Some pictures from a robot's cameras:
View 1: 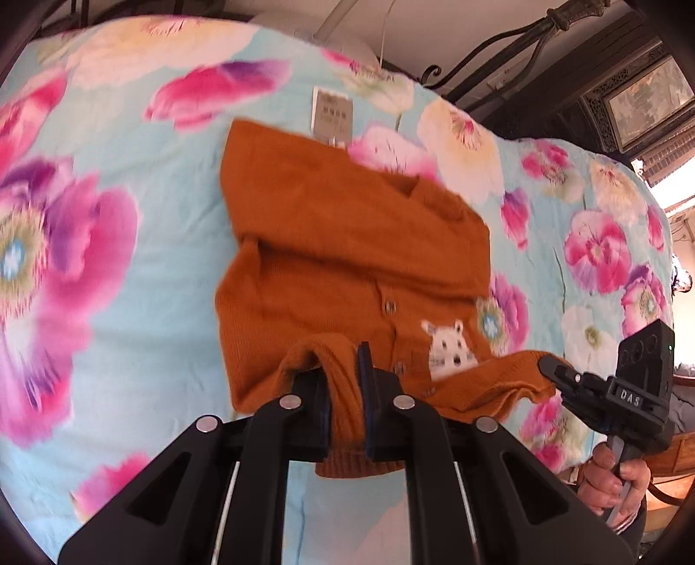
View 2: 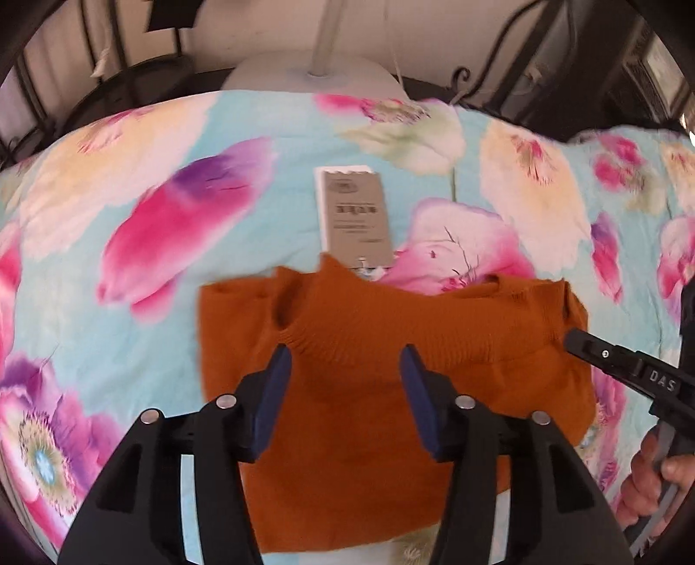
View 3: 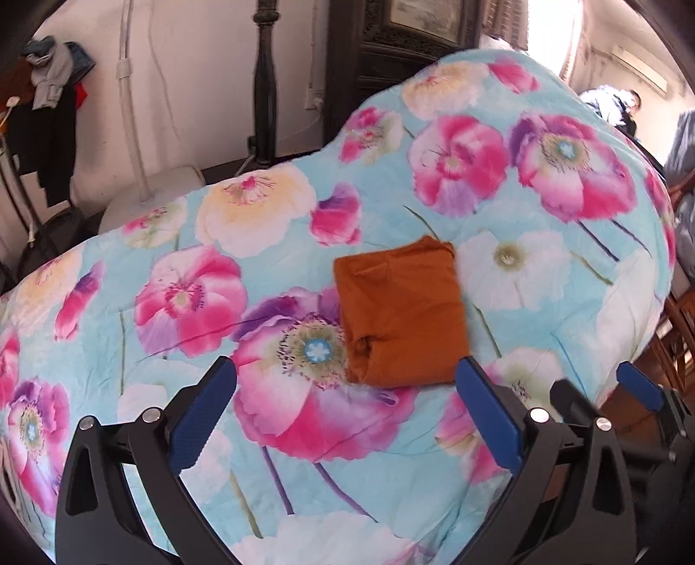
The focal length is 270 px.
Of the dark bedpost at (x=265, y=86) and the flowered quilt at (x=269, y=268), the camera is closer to the flowered quilt.
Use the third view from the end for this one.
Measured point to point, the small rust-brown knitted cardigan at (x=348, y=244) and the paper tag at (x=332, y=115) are 16.4 centimeters apart.
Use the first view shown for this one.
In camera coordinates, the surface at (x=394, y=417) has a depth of 7.6 centimeters.
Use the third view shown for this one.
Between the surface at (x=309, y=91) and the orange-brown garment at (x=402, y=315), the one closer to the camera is the orange-brown garment at (x=402, y=315).
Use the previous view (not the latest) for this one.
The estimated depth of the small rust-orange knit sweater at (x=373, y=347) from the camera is 14.9 centimeters.
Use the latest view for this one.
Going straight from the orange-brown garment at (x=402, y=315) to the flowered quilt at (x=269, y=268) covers 21.1 centimeters.
